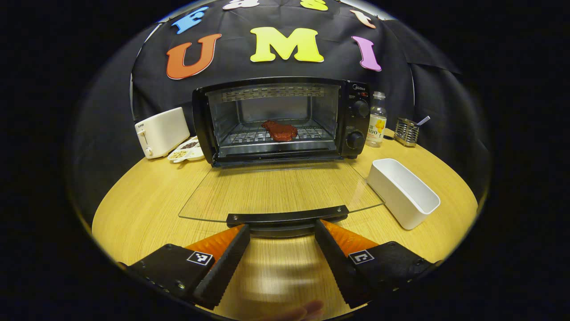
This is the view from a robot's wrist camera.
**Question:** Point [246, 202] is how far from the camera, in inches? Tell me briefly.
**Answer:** The distance from the camera to point [246, 202] is 8.3in.

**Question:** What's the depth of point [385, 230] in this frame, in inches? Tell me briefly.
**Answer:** Point [385, 230] lies at roughly 5.3in from the camera.

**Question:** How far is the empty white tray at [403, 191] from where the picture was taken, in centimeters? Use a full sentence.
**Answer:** From the lens, the empty white tray at [403, 191] is about 13.4cm away.

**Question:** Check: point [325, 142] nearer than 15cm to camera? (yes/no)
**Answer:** No.

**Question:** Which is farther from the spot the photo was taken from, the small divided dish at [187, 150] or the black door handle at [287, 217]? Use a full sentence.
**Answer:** Measured from the camera, the farther of the small divided dish at [187, 150] and the black door handle at [287, 217] is the small divided dish.

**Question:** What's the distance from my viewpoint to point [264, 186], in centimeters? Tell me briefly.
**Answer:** Point [264, 186] is at a depth of 24.5cm.

